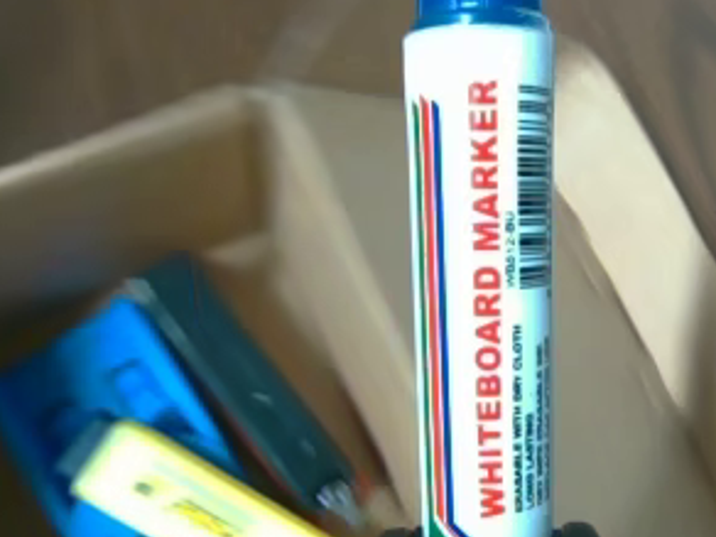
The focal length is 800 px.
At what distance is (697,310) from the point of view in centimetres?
30.6

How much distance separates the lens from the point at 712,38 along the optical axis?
1.139 ft

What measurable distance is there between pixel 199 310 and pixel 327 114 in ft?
0.26

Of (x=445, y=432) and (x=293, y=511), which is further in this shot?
(x=293, y=511)

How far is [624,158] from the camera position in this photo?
0.958 ft

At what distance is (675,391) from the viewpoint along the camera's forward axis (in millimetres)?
300

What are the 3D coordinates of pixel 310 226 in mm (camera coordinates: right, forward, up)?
(-12, 228, 11)

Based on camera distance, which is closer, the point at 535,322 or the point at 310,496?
the point at 535,322

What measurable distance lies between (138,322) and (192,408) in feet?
0.11

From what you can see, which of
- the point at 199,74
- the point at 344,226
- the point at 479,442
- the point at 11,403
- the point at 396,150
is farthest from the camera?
the point at 199,74

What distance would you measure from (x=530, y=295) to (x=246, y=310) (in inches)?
8.72

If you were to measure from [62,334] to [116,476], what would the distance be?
6.8cm

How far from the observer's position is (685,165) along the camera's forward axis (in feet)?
1.08

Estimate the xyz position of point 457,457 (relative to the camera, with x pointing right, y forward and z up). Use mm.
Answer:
(10, 82, -20)

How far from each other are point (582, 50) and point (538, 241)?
0.29 metres

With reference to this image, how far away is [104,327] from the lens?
0.28m

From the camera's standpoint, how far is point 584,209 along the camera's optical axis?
0.998 ft

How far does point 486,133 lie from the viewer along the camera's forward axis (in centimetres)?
7.6

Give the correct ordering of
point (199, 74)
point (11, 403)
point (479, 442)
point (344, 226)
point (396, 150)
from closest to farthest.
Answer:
point (479, 442), point (344, 226), point (396, 150), point (11, 403), point (199, 74)

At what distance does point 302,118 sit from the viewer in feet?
0.71

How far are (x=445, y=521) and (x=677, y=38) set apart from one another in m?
0.32

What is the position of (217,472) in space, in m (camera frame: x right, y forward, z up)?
(-0.040, 0.244, -0.060)

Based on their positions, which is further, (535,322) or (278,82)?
(278,82)
